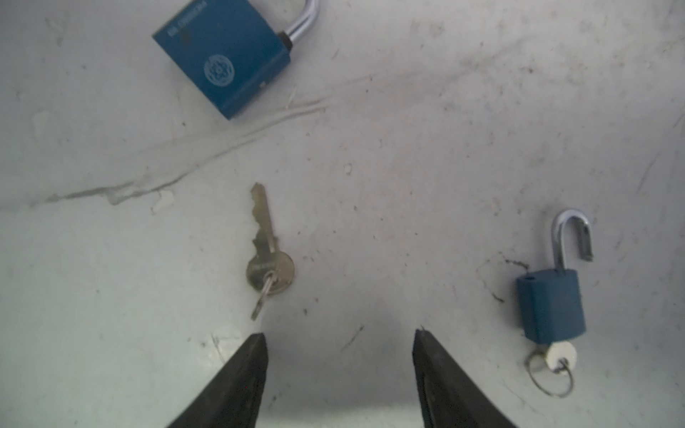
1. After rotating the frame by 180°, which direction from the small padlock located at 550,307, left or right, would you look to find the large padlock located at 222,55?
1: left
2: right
2
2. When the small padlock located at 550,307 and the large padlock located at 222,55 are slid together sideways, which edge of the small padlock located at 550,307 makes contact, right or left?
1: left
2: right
1
